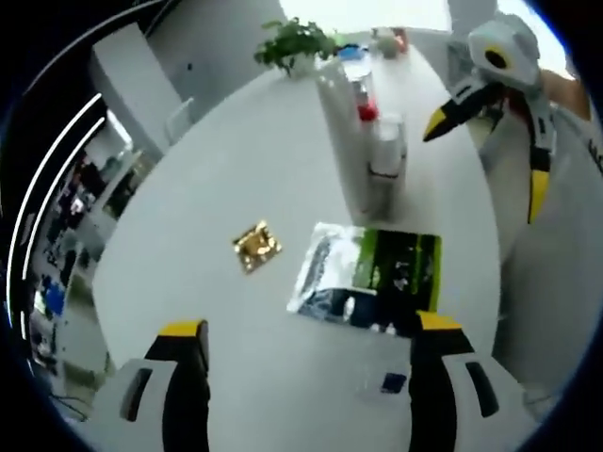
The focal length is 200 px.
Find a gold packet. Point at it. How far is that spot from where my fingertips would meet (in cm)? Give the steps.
Where the fingertips would meet: at (302, 302), depth ≈ 12.4 cm
Gold packet: at (256, 247), depth ≈ 27.7 cm
Ahead = object depth - fingertip depth = 27.7 - 12.4 = 15.3 cm
Right of the fingertips ≈ -6.7 cm
Down from the fingertips ≈ -1.9 cm
Total distance = sqrt(ahead^2 + right^2 + down^2) = sqrt(15.3^2 + (-6.7)^2 + (-1.9)^2) = 16.8 cm
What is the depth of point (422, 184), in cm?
24.7
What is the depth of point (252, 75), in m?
2.07
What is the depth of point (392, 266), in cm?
20.0
